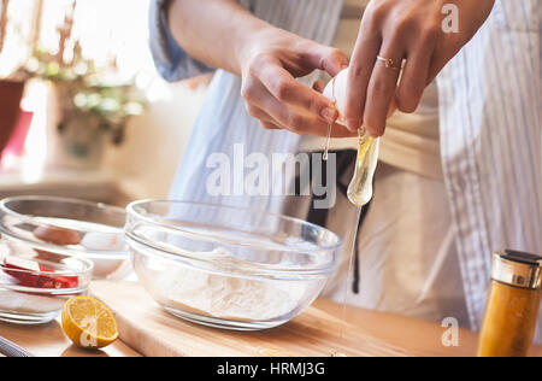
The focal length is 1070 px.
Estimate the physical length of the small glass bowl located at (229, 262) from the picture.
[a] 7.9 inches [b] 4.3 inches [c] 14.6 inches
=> a
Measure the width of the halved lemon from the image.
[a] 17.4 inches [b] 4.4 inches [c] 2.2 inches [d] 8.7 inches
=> c
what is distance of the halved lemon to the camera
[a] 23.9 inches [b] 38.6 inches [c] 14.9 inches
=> b
